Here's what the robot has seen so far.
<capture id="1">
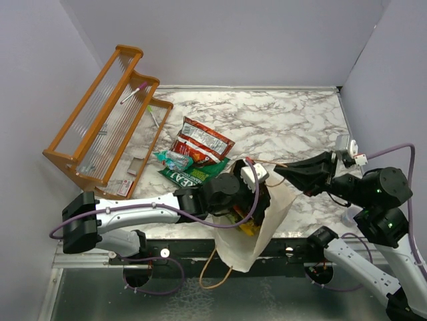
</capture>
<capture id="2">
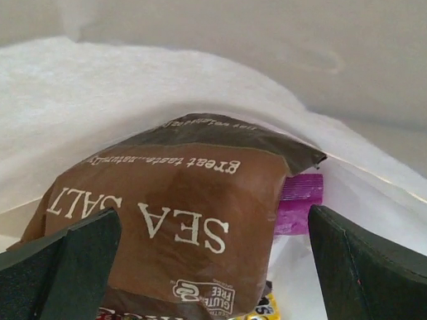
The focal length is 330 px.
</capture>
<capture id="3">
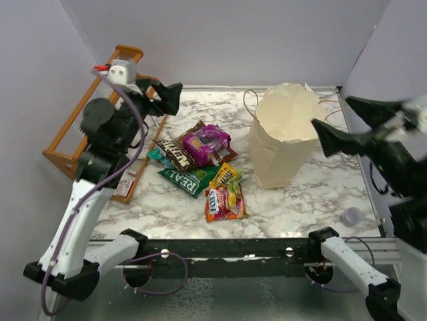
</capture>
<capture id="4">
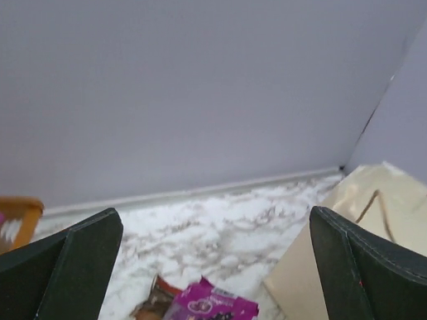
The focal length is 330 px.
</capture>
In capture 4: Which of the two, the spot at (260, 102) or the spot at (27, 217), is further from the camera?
the spot at (260, 102)
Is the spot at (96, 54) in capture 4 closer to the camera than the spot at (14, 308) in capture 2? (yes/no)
no
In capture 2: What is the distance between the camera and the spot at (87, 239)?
115 mm
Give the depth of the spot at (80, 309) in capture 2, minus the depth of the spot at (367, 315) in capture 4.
22 mm
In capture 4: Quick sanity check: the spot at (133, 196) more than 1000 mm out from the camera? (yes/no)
no
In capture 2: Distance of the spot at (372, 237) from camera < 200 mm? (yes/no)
yes
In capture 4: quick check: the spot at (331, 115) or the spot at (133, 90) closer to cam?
the spot at (133, 90)
